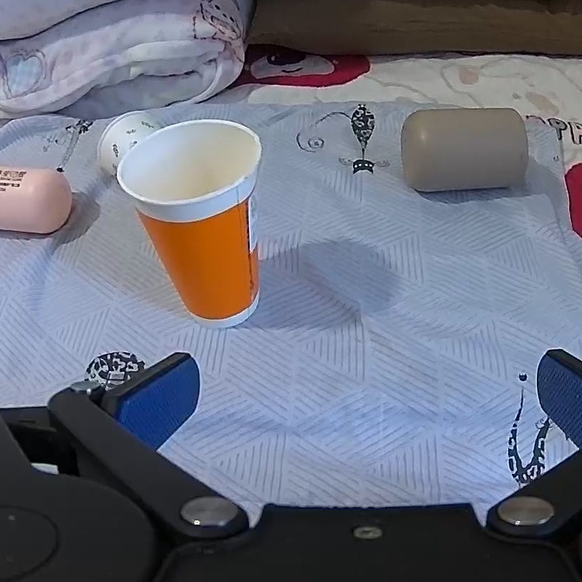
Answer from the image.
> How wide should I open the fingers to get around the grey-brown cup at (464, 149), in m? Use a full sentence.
A grasp on the grey-brown cup at (464, 149) requires a jaw opening of about 0.075 m.
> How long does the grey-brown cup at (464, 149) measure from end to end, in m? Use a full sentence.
The physical length of the grey-brown cup at (464, 149) comes to roughly 0.115 m.
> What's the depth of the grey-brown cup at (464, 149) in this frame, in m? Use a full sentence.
In this image, the depth of the grey-brown cup at (464, 149) is roughly 0.453 m.
